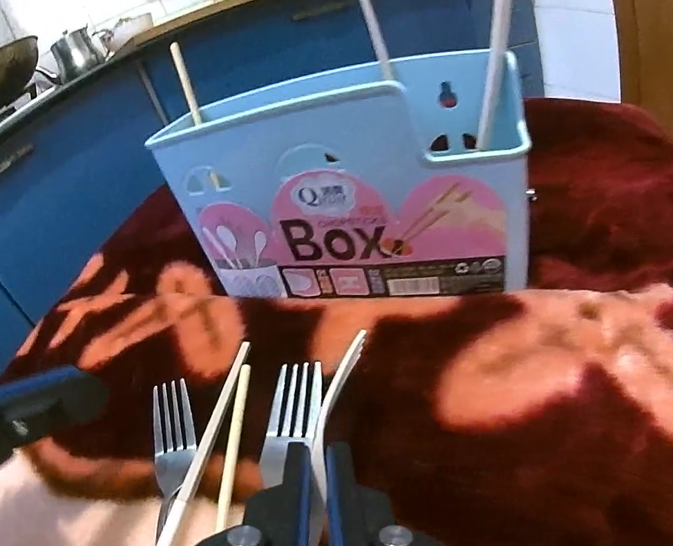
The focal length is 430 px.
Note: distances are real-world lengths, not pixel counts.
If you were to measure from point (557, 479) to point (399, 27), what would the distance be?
0.97 meters

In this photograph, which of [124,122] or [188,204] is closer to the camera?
[188,204]

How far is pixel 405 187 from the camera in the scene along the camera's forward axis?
184mm

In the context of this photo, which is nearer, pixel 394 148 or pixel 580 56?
pixel 394 148

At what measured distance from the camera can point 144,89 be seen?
59.8 centimetres

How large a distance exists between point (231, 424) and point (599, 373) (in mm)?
161

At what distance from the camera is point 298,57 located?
743 millimetres

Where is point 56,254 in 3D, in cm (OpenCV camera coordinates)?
(-45.8, -5.0, 59.2)

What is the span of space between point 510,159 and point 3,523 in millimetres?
330

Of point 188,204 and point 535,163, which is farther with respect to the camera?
point 535,163

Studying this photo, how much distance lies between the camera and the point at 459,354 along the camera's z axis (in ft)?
0.58

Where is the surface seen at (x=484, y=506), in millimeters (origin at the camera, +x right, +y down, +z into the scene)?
(52, 77, 122)

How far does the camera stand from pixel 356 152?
179 mm

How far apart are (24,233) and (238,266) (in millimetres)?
536

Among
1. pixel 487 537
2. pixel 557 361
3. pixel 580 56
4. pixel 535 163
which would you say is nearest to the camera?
pixel 487 537

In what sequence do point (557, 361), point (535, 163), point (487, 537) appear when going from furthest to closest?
point (535, 163) > point (557, 361) > point (487, 537)

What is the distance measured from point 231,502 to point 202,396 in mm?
62

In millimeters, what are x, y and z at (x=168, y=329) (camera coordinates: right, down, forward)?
(-105, 33, 248)

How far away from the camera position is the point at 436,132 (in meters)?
0.22

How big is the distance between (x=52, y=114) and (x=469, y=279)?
0.64m

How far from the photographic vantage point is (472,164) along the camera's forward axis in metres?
0.17

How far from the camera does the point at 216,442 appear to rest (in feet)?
0.56

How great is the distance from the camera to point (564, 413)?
0.14m
